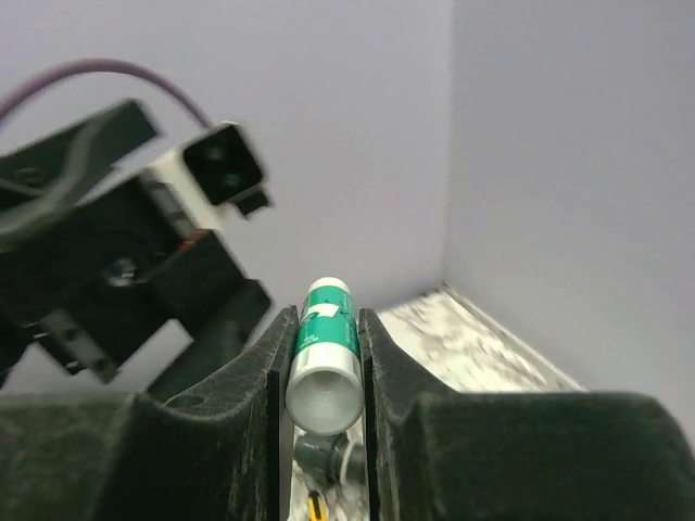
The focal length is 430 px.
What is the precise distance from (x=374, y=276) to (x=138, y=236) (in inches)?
24.88

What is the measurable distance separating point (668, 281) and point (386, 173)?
43.8 centimetres

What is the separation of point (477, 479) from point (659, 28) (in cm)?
55.3

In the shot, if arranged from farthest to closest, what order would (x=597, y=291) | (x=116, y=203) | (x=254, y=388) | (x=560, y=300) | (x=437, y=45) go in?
(x=437, y=45)
(x=560, y=300)
(x=597, y=291)
(x=116, y=203)
(x=254, y=388)

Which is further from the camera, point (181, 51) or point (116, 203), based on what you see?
point (181, 51)

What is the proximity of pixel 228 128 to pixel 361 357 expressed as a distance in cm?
18.3

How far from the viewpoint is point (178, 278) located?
22.5cm

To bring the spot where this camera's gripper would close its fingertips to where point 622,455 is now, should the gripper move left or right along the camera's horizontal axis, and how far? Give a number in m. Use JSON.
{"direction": "right", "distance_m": 0.026}

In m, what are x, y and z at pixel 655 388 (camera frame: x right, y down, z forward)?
(0.384, 0.157, 0.530)

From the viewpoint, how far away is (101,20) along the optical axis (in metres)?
0.485

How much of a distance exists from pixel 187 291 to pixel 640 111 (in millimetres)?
501

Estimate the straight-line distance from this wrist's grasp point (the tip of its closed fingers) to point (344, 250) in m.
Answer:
0.628

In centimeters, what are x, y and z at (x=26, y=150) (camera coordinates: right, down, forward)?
(-13.5, -4.7, 17.5)

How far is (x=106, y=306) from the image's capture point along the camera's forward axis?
205mm

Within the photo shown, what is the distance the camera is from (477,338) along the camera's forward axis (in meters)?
0.739

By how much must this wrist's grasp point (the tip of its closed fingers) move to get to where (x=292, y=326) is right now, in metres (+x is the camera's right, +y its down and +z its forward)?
(-0.012, -0.001, -0.022)

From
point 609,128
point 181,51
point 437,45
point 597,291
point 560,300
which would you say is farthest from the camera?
point 437,45

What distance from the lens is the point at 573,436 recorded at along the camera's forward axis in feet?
0.103

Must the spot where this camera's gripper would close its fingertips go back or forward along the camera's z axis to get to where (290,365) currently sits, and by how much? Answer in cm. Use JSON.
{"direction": "back", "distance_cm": 3.6}

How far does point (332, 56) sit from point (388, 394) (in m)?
0.631

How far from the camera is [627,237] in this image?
0.514 m

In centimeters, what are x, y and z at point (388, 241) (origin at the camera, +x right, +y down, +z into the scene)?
(7.1, -4.2, 81.1)

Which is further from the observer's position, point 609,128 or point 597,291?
point 597,291

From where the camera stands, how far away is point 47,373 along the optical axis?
25.44 inches

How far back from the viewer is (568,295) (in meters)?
0.619

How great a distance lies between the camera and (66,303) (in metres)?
0.190

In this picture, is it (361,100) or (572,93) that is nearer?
(572,93)
